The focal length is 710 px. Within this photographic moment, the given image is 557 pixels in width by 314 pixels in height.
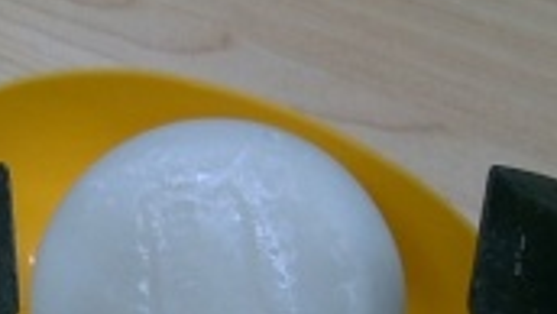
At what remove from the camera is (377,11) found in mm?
219

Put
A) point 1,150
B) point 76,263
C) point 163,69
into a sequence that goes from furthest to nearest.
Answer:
point 163,69
point 1,150
point 76,263

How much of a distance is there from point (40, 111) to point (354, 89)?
9.7 cm

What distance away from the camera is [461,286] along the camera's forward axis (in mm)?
134

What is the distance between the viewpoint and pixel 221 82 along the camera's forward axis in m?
0.205

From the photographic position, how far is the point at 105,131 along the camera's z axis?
0.474 ft

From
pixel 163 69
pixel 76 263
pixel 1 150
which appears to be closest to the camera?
pixel 76 263

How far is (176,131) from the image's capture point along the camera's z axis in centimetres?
12.8

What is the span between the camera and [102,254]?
0.115 m

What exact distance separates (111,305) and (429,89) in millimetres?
127

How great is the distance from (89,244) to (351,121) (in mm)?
104

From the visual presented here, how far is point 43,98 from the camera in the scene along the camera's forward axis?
0.139 metres

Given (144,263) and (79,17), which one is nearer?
(144,263)

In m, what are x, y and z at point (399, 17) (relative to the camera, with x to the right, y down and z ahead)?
(0.035, -0.041, 0.219)

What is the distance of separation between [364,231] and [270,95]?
89 mm

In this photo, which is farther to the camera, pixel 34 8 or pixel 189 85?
pixel 34 8

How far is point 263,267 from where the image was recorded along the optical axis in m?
0.116

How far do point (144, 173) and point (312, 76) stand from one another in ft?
0.313

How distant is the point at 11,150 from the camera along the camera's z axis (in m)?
0.140

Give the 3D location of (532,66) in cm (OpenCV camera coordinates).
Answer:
(7.2, -2.6, 21.4)

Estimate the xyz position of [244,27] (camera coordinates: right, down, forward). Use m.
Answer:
(-0.011, -0.039, 0.213)

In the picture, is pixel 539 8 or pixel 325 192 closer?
pixel 325 192
